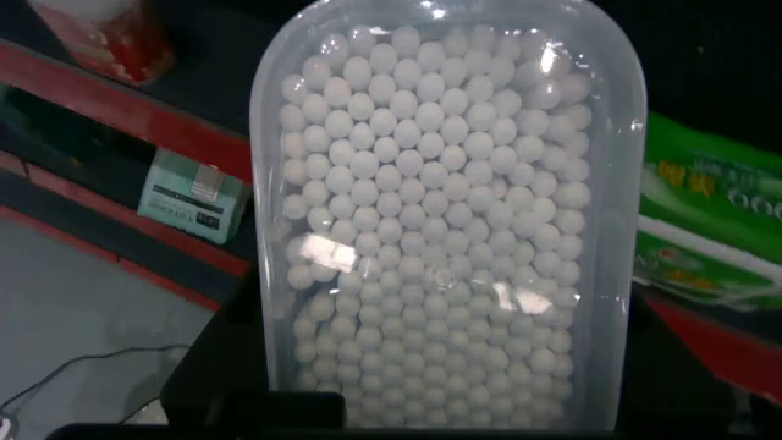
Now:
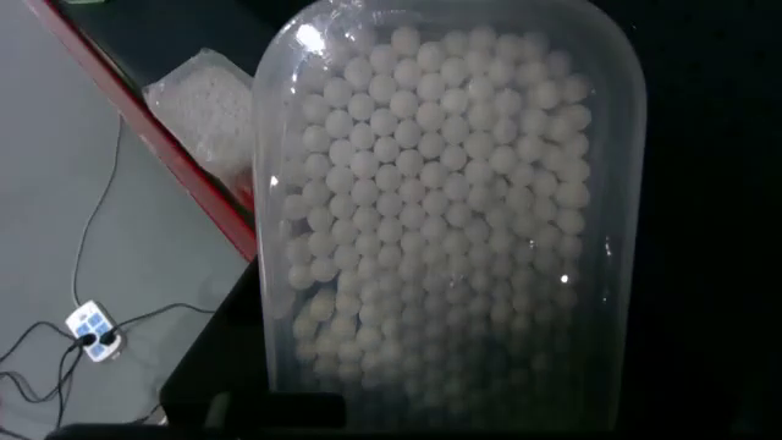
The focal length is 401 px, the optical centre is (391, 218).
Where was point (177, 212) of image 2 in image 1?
[48, 264]
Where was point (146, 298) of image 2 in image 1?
[37, 365]
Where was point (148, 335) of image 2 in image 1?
[53, 398]
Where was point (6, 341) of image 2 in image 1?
out of view
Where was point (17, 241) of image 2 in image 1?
out of view
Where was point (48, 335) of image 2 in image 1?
out of view
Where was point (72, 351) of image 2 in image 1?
out of view
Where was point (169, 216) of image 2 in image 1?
[39, 272]
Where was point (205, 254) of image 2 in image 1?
[98, 295]
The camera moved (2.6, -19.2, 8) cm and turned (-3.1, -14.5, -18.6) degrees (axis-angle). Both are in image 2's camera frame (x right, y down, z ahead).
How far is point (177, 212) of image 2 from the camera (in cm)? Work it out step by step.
Match in image 1: (48, 264)
Lens distortion: small
With the camera's turn undone = (48, 264) rotated by (3.1, 14.5, 18.6) degrees = (199, 157)
Disparity in y = 157 - 212 = -55 px
Pixels from centre = 157 - 218 = -61 px
Depth = (focal length * move down - pixels from centre * move ahead) / disparity = (401 * (-19.2) - (-61) * 8) / (-55) = (-7699.2 - (-488)) / (-55) = -7211.2 / (-55) = 131.1 cm
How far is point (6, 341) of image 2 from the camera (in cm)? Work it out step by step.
Match in image 1: out of view, so can't triangulate
Estimated depth ~ 116.2 cm
